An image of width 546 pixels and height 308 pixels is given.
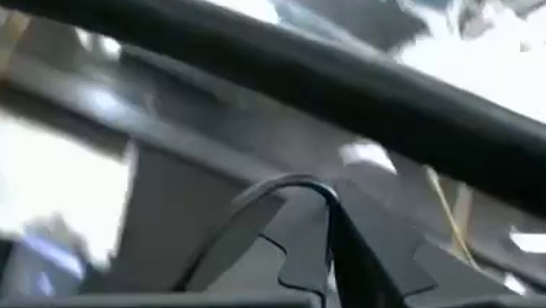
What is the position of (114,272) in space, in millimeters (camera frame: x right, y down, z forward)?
(-1054, 785, 3221)

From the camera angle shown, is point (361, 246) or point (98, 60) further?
point (98, 60)

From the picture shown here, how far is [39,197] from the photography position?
318.3 centimetres

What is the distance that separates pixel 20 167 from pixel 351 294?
11.461 feet

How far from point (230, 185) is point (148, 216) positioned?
0.64 m

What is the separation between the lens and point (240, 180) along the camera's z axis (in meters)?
3.66

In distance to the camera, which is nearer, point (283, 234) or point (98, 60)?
point (283, 234)

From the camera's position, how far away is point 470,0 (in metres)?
2.14

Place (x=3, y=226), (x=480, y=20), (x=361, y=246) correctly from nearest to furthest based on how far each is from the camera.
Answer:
1. (x=361, y=246)
2. (x=480, y=20)
3. (x=3, y=226)

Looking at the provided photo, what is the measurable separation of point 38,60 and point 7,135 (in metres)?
0.55

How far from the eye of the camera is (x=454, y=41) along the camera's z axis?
239.9 centimetres

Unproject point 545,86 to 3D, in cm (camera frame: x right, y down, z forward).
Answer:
(151.0, -37.6, 251.4)

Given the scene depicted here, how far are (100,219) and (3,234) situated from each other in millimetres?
586

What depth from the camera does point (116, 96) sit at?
3.37m

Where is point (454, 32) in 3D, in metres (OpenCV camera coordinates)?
(0.926, -0.619, 2.314)

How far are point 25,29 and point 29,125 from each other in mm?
661

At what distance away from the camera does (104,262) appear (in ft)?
10.78

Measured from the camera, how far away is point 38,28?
3235 millimetres

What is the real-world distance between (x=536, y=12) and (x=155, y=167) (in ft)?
8.46

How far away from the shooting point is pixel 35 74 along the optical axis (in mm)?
3192

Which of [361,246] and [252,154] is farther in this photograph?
[252,154]

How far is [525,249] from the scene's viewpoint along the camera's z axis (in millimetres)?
3644

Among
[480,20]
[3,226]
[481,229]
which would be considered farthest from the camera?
[481,229]
